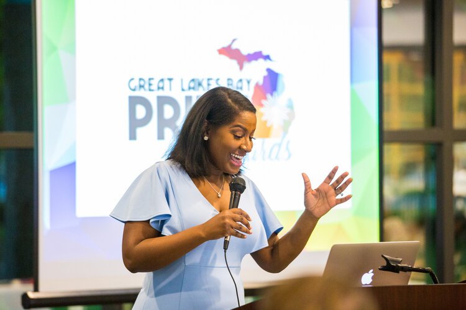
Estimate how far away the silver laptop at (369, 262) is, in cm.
520.3
